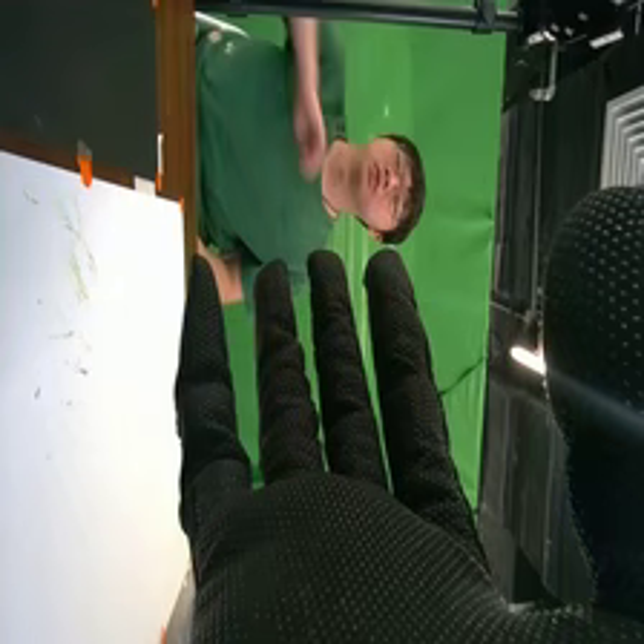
1. Need depth of pixel x=4, y=343 from the camera.
[A] 8 centimeters
[B] 12 centimeters
[C] 18 centimeters
[C] 18 centimeters
2. Which is the far one, pixel x=53, y=455 or pixel x=191, y=119?
[A] pixel x=53, y=455
[B] pixel x=191, y=119
[B] pixel x=191, y=119
3. What's the camera's distance to pixel x=245, y=248?
[A] 240 centimeters
[B] 97 centimeters
[C] 62 centimeters
[D] 153 centimeters
[B] 97 centimeters
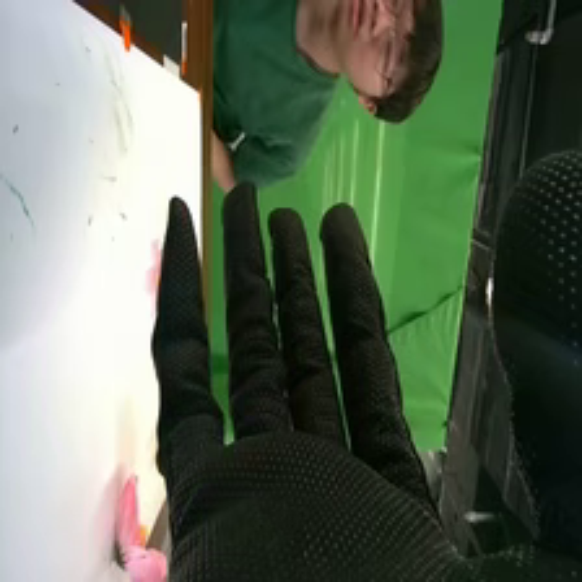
4. Need depth of pixel x=432, y=349 from the camera.
[A] 149 centimeters
[B] 244 centimeters
[A] 149 centimeters
5. Which is the far one, pixel x=430, y=391 or pixel x=71, y=331?
[A] pixel x=430, y=391
[B] pixel x=71, y=331
[A] pixel x=430, y=391
6. What's the camera's distance to pixel x=458, y=300?
[A] 258 centimeters
[B] 147 centimeters
[B] 147 centimeters
